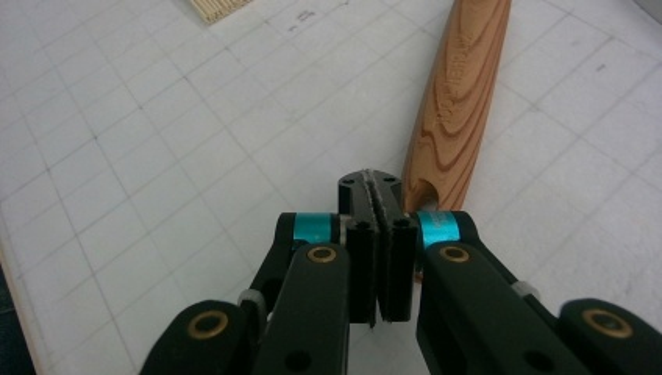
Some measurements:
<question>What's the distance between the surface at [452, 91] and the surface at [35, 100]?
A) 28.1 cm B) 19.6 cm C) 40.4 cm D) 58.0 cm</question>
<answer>B)</answer>
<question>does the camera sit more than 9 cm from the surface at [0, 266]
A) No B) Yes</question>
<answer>B)</answer>
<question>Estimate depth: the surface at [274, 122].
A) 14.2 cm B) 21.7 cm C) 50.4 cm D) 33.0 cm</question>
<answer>A)</answer>
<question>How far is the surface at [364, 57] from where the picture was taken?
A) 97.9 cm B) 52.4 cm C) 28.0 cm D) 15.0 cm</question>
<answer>D)</answer>
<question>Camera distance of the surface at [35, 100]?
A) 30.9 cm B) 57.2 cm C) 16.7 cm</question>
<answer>C)</answer>
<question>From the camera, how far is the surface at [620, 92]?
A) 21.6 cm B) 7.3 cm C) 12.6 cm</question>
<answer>C)</answer>
